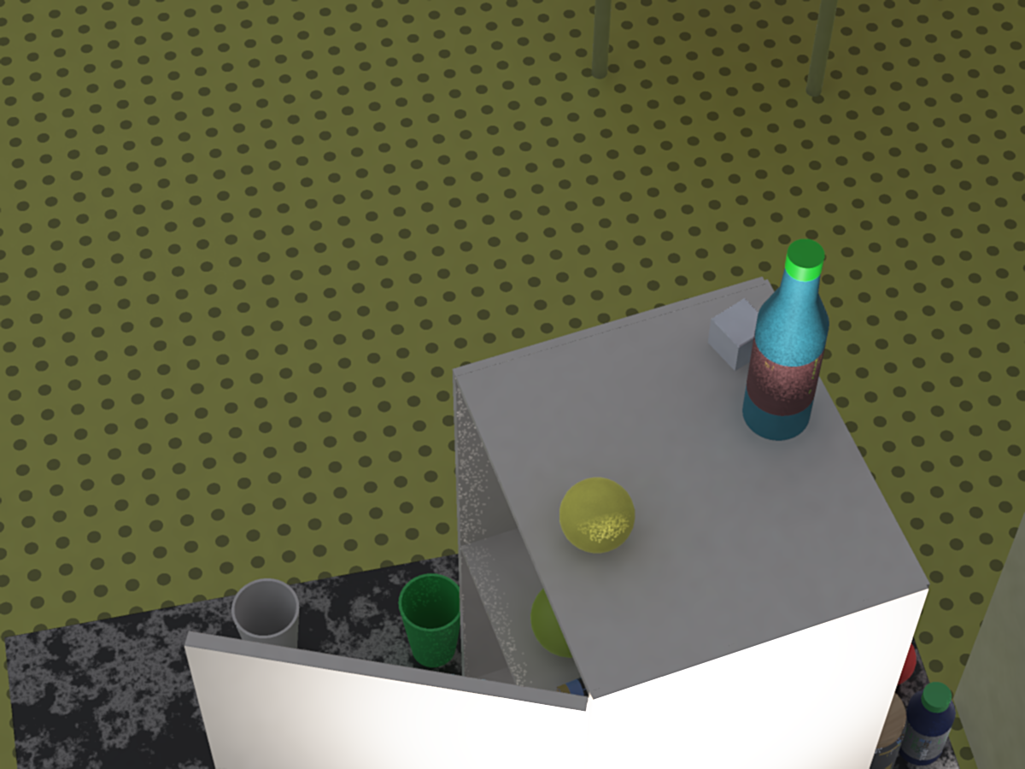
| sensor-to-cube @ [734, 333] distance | 1.97 m |
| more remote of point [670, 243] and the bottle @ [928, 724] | Point [670, 243] |
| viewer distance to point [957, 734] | 3.26 m |
